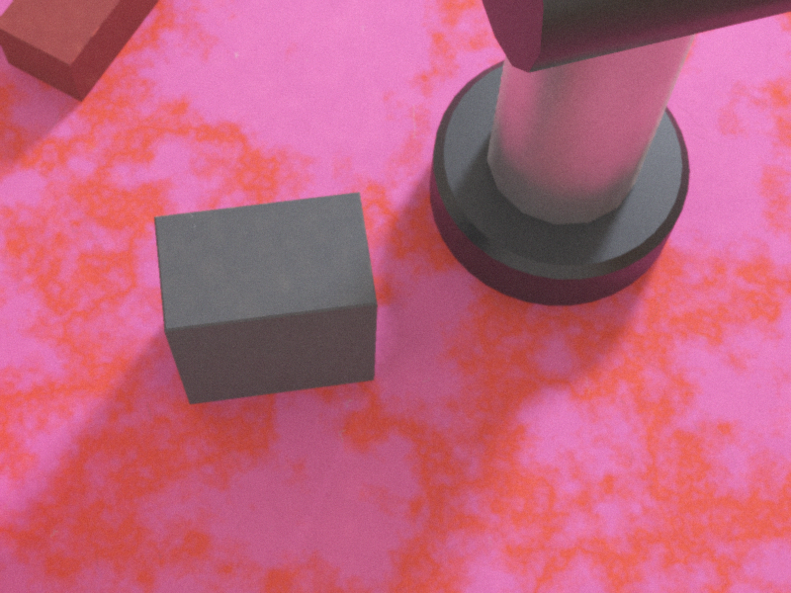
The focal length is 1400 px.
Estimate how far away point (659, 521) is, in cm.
52.8
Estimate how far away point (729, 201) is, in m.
0.581
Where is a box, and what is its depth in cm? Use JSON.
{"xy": [268, 296], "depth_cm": 47.2}
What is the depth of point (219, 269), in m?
0.476
